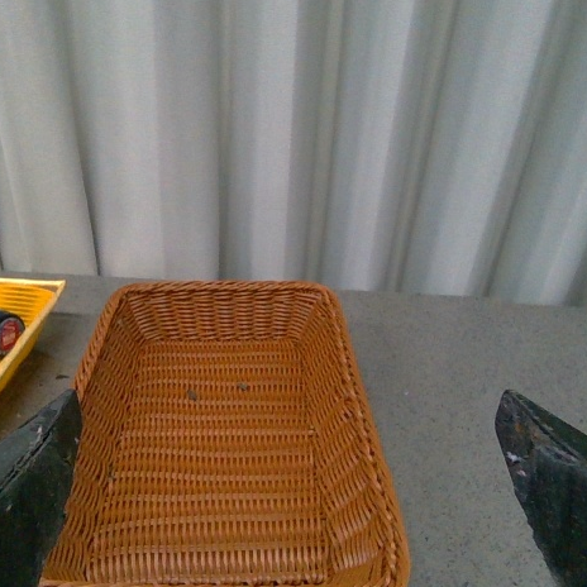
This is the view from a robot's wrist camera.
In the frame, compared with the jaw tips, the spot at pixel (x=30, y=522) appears lower.
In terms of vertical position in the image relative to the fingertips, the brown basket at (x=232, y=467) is further down.
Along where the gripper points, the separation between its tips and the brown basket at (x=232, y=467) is 207 mm.
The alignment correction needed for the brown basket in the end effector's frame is 13 mm left and 261 mm down.
